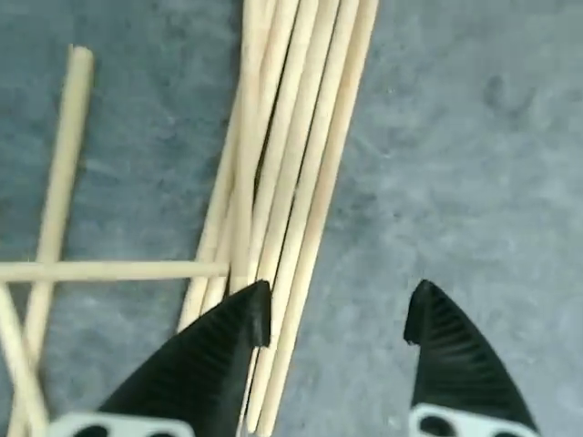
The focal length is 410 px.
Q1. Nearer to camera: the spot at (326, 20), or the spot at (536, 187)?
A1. spot at (326, 20)

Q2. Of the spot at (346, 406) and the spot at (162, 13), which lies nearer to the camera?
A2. spot at (162, 13)

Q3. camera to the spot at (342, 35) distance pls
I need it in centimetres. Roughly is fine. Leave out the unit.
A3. 12

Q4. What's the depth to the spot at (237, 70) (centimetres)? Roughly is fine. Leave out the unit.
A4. 12

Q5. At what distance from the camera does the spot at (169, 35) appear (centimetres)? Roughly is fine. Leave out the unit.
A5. 12

